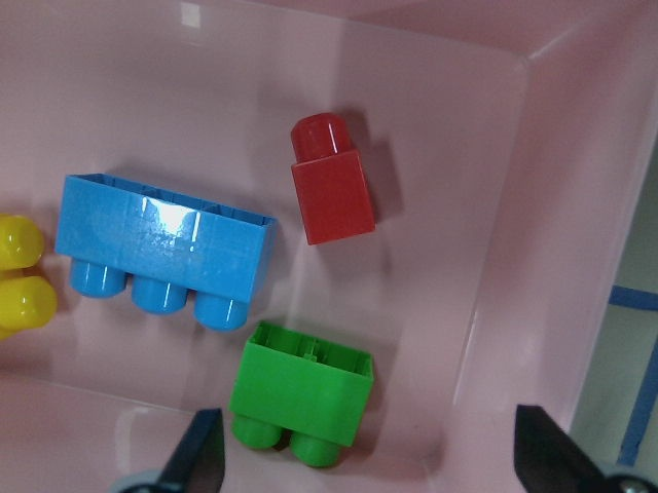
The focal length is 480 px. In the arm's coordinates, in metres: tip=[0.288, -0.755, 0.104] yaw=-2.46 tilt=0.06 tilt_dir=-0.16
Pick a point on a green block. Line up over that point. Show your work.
Green block: pixel (302, 384)
Spot straight below the gripper: (361, 342)
Gap right in the picture ~ -0.029 m
Gap up in the picture ~ -0.012 m
Picture right, in the arm's axes = (cos(yaw), sin(yaw)) = (cos(-2.46), sin(-2.46)) = (-0.777, -0.630)
Picture up, in the arm's axes = (-sin(yaw), cos(yaw)) = (0.630, -0.777)
Move = gap right * picture right + gap up * picture up = -0.029 * (-0.777, -0.630) + (-0.012) * (0.630, -0.777) = (0.015, 0.028) m
Target = tip + move = (0.288, -0.755) + (0.015, 0.028) = (0.303, -0.727) m
Length of the move = sqrt(0.015**2 + 0.028**2) = 0.032 m
Lined up already (within 0.02 m)? 0.032 >= 0.02, so no
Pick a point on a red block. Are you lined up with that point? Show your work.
Red block: pixel (327, 172)
Spot straight below the gripper: (361, 342)
Gap right in the picture ~ -0.014 m
Gap up in the picture ~ 0.087 m
Picture right, in the arm's axes = (cos(yaw), sin(yaw)) = (cos(-2.46), sin(-2.46)) = (-0.777, -0.630)
Picture up, in the arm's axes = (-sin(yaw), cos(yaw)) = (0.630, -0.777)
Move = gap right * picture right + gap up * picture up = -0.014 * (-0.777, -0.630) + 0.087 * (0.630, -0.777) = (0.066, -0.059) m
Target = tip + move = (0.288, -0.755) + (0.066, -0.059) = (0.354, -0.814) m
Length of the move = sqrt(0.066**2 + (-0.059)**2) = 0.089 m
Lined up (within 0.02 m)? 0.089 >= 0.02, so no
